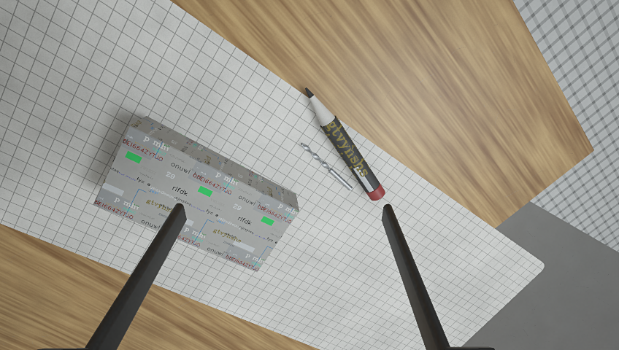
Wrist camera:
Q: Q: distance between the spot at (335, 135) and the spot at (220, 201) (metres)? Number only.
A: 0.12
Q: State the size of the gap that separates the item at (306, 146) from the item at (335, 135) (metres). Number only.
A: 0.01
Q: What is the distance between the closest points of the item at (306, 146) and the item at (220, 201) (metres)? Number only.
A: 0.04
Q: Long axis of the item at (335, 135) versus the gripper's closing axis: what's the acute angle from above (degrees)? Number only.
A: 55
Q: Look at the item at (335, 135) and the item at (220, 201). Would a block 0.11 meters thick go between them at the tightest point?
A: no
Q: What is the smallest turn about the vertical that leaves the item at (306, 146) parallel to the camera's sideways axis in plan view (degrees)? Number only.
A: 45
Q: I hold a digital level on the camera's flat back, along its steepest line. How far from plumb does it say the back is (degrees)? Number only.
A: 67
